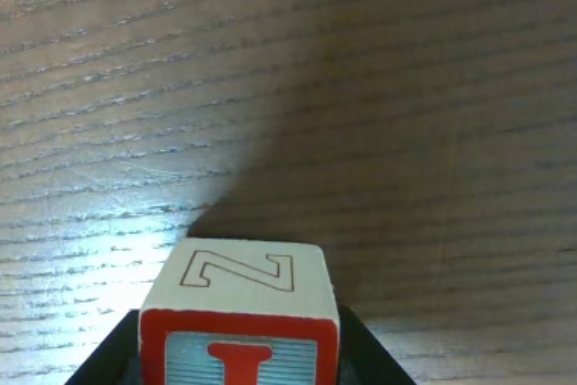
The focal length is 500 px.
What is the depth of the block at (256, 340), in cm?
7.5
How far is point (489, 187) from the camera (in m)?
0.092
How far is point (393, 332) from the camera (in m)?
0.101
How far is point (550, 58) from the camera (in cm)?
8.6
